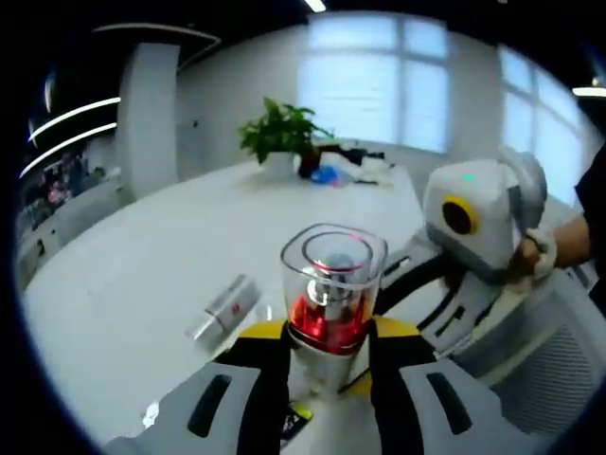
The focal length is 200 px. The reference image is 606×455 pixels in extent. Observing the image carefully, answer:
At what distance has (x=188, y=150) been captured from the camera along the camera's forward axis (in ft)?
7.766

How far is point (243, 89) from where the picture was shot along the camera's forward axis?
185.1 cm

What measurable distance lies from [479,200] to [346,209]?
0.490 m

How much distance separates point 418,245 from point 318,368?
119mm

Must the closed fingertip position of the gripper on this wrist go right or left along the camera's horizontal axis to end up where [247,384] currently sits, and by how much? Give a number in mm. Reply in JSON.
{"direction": "left", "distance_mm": 23}

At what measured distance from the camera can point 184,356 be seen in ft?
0.516

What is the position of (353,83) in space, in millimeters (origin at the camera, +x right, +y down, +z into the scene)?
(307, -1517, 1615)

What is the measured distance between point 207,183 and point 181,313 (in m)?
0.797

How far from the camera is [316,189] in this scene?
0.747 meters

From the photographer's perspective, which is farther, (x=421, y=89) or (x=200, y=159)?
(x=200, y=159)

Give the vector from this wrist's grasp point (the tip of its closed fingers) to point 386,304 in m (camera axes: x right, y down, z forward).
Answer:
(0.054, 0.008, 0.027)

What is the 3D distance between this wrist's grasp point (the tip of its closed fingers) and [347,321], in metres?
0.050

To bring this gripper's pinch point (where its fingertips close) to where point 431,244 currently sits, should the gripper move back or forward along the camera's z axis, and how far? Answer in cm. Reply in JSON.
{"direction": "forward", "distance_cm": 2.2}

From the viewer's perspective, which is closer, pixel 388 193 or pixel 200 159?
pixel 388 193

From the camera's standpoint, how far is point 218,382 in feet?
0.161

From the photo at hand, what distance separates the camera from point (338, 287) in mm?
72

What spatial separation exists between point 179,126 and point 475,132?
3.964m

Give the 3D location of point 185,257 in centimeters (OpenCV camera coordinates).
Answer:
(-27.1, 4.7, 32.4)

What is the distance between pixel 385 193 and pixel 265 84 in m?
2.090

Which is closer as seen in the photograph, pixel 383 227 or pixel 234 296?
pixel 234 296

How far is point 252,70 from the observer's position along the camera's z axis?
1721 mm

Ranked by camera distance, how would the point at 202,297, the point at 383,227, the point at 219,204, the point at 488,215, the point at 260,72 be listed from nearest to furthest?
the point at 488,215
the point at 202,297
the point at 383,227
the point at 219,204
the point at 260,72

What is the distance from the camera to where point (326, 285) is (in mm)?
72

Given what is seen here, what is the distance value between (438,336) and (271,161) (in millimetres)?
819

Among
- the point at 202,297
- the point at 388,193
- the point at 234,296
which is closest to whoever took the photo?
the point at 234,296

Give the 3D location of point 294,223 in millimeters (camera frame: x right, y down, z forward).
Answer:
(-70, -24, 475)

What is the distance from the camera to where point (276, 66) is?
166.5cm
